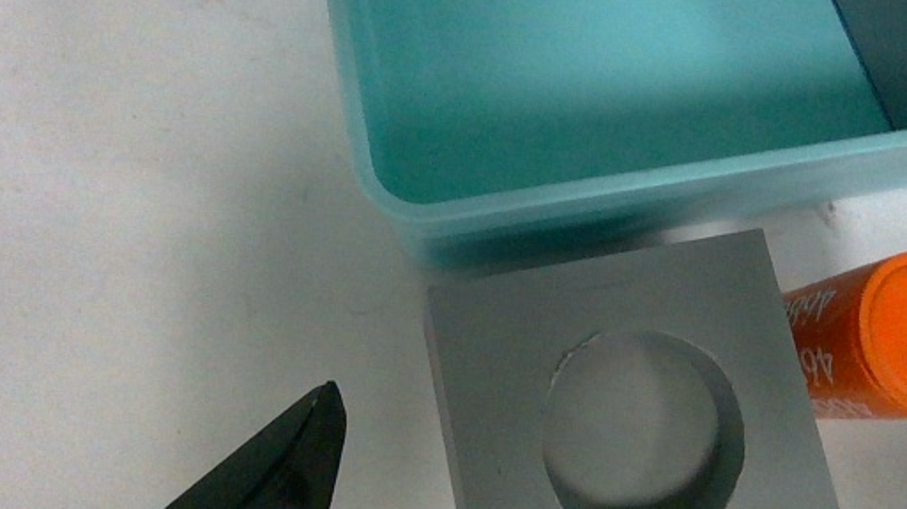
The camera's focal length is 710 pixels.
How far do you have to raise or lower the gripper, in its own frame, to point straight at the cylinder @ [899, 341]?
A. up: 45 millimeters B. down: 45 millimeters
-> B
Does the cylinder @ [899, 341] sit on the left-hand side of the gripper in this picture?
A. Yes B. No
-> B
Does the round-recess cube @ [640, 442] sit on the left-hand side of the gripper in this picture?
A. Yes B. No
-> B
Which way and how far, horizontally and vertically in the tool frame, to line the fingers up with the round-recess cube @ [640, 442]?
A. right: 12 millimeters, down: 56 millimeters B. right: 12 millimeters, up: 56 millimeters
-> A
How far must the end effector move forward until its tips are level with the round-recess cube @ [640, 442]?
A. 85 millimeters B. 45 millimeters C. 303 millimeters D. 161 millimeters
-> B
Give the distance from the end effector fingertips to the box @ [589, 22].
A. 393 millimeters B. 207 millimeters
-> B
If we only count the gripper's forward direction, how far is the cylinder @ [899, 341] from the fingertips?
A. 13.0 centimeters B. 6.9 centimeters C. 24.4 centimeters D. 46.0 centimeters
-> B
